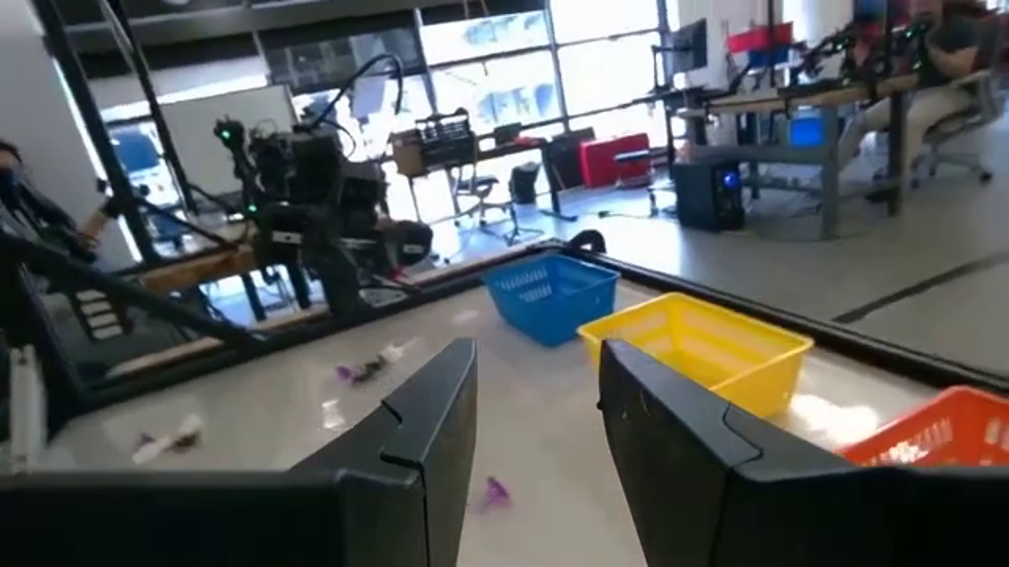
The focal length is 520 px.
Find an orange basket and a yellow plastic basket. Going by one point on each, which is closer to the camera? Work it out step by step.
Orange basket: at (954, 432), depth ≈ 28.6 cm
Yellow plastic basket: at (730, 352), depth ≈ 43.0 cm
Depths: 28.6 < 43.0
Closer to the camera: orange basket
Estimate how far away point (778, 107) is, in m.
2.719
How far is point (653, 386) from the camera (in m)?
0.083
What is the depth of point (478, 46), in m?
4.494
